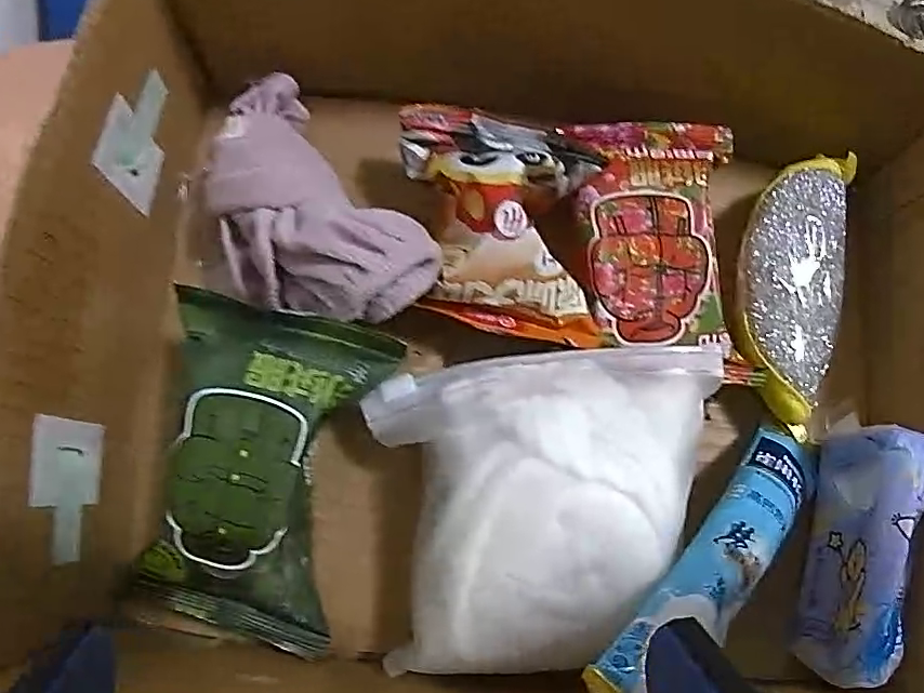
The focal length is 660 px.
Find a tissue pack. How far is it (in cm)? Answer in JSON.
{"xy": [871, 551], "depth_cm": 18.3}
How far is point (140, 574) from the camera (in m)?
0.230
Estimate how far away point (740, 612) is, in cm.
24.0
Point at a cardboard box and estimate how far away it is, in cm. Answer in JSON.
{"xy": [480, 9], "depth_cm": 20.4}
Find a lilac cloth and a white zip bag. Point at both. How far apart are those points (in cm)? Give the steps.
Lilac cloth: pixel (297, 214), depth: about 21.7 cm
White zip bag: pixel (544, 518), depth: about 19.8 cm
Difference across the image: about 12.7 cm
Depth difference = 21.7 - 19.8 = 1.9 cm
Distance = sqrt(difference across the image^2 + depth difference^2) = sqrt(12.7^2 + 1.9^2) = 12.8 cm
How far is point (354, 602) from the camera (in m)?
0.249
